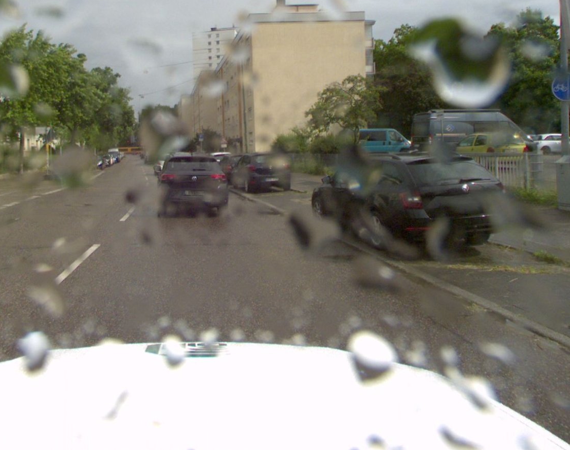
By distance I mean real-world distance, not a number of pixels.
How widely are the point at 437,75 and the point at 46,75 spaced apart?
4251cm

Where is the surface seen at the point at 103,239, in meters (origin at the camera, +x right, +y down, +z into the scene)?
(-3.26, 0.28, 8.53)

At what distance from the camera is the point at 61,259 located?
692 centimetres

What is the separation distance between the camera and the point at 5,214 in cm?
1174

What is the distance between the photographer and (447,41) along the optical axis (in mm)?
70351

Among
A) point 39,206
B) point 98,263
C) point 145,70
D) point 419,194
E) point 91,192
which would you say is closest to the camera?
point 98,263

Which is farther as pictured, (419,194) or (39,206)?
(39,206)

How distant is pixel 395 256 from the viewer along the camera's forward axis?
7.83 m

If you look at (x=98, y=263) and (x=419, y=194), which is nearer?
(x=98, y=263)

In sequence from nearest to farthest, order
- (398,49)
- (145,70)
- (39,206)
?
(39,206) → (145,70) → (398,49)

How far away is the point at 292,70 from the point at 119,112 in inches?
813

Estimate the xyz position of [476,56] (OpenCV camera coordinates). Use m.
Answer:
(21.76, -19.86, 62.56)

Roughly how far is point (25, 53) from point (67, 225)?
24905 millimetres

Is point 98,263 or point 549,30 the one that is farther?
point 549,30

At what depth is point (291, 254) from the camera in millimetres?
7790

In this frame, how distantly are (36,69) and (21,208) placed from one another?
68.1 feet

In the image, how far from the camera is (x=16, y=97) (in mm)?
29126

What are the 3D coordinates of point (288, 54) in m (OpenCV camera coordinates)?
(0.17, -18.12, 53.09)

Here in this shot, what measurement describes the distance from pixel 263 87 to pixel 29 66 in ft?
91.6

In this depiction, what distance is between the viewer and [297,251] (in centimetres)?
800

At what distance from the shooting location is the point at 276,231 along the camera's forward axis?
9998 mm

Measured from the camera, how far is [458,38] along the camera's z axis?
77864 mm

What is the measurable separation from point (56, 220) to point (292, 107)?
45.2 meters
